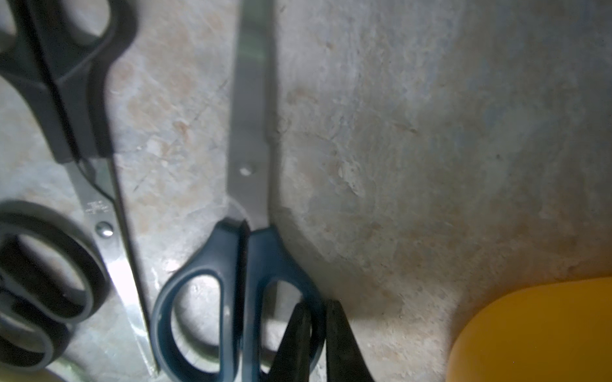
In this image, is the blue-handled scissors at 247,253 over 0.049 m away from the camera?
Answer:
Yes
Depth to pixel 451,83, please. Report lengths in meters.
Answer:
Approximately 0.081 m
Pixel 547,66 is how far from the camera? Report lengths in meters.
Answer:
Approximately 0.080 m
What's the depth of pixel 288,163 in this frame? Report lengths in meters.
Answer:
Approximately 0.086 m
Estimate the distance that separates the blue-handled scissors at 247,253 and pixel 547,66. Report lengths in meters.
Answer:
Approximately 0.134 m
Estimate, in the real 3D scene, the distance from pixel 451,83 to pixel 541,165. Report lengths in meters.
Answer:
Approximately 0.053 m
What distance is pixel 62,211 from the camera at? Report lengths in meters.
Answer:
Approximately 0.087 m
